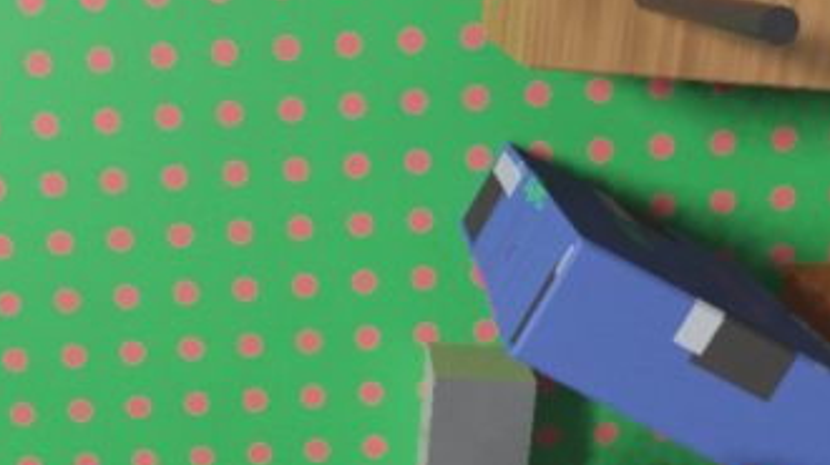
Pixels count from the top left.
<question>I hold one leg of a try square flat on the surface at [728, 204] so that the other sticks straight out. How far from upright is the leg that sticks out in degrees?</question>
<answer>0 degrees</answer>
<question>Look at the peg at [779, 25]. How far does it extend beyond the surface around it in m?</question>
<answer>0.05 m</answer>
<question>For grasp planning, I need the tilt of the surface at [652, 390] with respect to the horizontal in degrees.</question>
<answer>0 degrees</answer>
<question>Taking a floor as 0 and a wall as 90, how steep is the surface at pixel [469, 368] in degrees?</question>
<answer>88 degrees</answer>
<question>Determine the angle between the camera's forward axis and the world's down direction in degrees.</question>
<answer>17 degrees</answer>
